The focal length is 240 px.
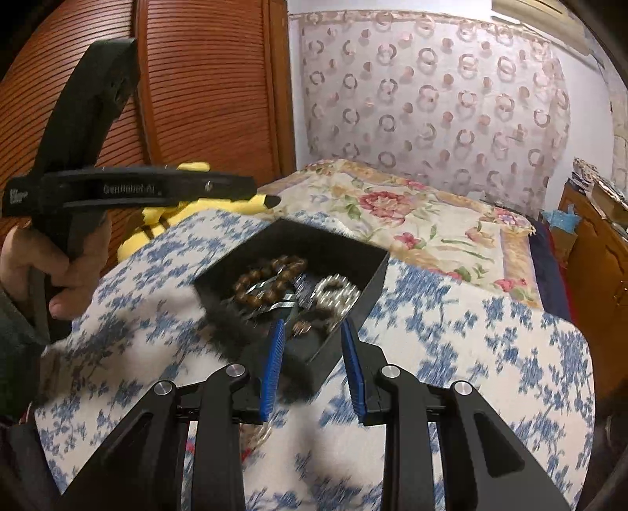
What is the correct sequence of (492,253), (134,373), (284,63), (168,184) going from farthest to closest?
(284,63), (492,253), (134,373), (168,184)

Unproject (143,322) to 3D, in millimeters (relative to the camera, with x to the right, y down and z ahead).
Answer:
(-197, 66, 224)

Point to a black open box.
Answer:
[364, 283]

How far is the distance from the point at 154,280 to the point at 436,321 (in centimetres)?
34.6

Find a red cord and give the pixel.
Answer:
[189, 445]

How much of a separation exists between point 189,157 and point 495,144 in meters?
1.988

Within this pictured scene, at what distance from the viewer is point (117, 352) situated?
7.48 inches

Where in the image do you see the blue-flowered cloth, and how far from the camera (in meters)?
(471, 334), 0.192 meters

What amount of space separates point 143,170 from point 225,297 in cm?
16.2

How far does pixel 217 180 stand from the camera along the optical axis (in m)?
0.136

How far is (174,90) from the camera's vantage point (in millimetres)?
619

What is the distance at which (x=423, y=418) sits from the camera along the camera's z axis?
0.055m

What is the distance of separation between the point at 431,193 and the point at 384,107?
1008 millimetres

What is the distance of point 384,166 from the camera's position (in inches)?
74.80

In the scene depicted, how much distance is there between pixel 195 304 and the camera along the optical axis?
24.5cm

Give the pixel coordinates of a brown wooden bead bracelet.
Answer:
(270, 278)

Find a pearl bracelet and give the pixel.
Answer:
(338, 291)

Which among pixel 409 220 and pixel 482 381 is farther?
pixel 409 220

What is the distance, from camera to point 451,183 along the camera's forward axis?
5.451 feet

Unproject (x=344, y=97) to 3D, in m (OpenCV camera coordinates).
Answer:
(0.266, -1.428, 1.687)

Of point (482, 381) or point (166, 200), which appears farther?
point (482, 381)

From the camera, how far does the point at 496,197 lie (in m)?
1.484
